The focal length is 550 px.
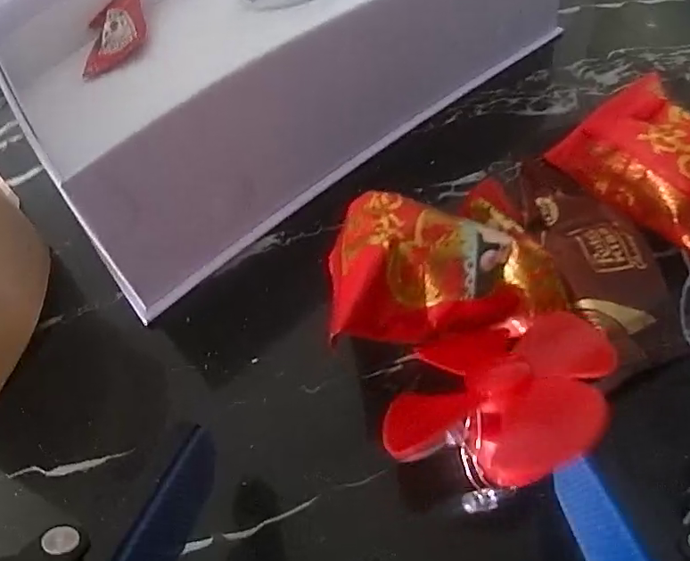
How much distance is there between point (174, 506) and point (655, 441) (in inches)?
4.53

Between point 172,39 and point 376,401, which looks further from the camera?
point 172,39

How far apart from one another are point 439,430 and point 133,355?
95mm

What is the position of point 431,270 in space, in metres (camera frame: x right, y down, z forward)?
(0.019, -0.002, 0.120)

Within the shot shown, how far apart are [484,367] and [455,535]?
4.1 centimetres

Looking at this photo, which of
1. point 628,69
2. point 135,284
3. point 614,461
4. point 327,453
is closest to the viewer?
point 614,461

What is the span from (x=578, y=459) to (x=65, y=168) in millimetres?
225

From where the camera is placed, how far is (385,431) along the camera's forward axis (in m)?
0.135

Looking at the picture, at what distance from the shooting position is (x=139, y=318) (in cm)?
16.7

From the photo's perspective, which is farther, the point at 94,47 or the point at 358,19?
the point at 94,47

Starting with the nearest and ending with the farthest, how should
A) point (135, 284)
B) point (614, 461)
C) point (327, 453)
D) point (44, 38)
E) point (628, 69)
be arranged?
point (614, 461)
point (327, 453)
point (135, 284)
point (628, 69)
point (44, 38)

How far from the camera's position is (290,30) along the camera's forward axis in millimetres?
254

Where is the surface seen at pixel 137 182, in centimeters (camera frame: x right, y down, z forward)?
(-5.5, -2.6, 13.6)

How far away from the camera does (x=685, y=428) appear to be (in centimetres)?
12.0

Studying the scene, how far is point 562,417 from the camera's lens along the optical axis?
0.099m

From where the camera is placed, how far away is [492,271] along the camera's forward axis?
0.403ft

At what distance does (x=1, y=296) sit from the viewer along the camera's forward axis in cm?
15.5

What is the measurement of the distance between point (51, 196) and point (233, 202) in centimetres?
10.7

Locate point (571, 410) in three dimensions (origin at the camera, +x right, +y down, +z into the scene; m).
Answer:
(0.044, 0.026, 0.099)

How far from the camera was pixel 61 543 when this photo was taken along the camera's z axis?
71 mm

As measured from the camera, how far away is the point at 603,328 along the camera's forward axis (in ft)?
0.394

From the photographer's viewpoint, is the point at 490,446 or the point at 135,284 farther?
the point at 135,284

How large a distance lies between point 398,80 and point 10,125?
22.3cm
